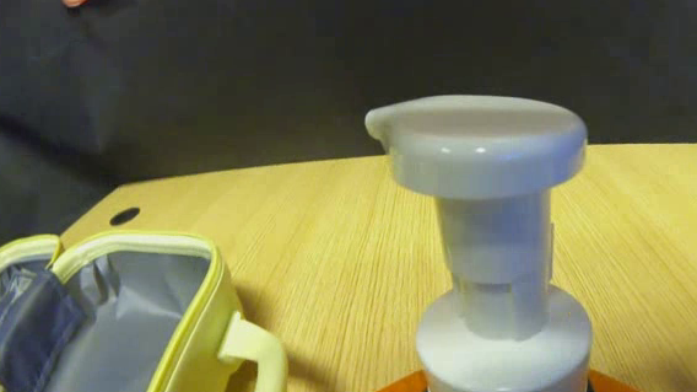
further back: the white pump bottle seen at 497,302 or the wooden counter seen at 659,253: The wooden counter.
further back: pixel 482,178 or pixel 297,230: Pixel 297,230.
further back: pixel 492,137 or pixel 383,261: Pixel 383,261.
further back: pixel 187,133 or pixel 270,259: Pixel 187,133.
depth to pixel 269,178: 0.582 metres.
direct distance the wooden counter seen at 659,253–pixel 269,178: 0.512 metres.
